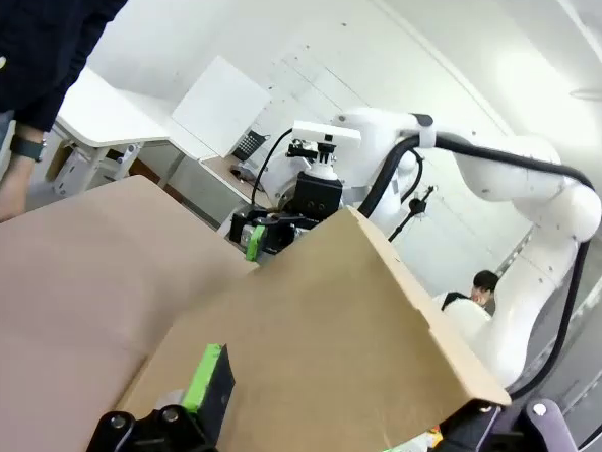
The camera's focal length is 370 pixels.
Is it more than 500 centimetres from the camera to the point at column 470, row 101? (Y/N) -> N.
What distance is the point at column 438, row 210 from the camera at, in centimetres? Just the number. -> 332.9
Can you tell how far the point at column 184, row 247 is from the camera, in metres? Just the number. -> 0.609
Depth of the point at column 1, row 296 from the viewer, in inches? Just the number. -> 9.9
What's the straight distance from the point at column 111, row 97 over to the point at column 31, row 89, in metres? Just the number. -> 0.797
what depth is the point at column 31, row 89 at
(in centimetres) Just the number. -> 33.7
